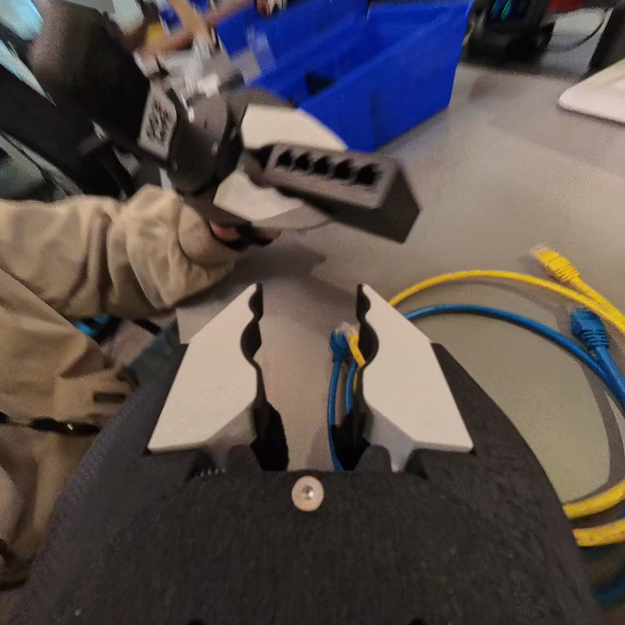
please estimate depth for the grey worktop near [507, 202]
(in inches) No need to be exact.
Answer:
10 inches
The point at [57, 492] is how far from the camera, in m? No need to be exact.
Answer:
0.26 metres
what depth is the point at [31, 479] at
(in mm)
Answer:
249 millimetres
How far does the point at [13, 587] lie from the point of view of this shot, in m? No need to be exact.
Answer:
0.22 metres
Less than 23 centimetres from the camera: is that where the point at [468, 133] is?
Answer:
no
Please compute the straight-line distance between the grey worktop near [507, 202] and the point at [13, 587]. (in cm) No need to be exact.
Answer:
56 centimetres
